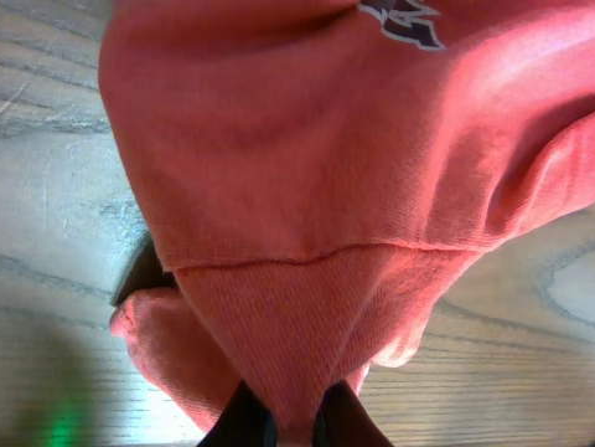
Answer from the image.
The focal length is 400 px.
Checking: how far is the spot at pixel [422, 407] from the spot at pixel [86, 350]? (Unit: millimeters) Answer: 198
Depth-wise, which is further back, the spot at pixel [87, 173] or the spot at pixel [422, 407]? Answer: spot at pixel [422, 407]
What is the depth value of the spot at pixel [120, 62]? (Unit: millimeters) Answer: 117
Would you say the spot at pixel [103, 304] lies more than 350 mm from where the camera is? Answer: no
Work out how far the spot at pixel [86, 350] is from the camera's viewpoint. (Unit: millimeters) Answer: 171
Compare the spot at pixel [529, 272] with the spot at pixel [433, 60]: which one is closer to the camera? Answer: spot at pixel [433, 60]
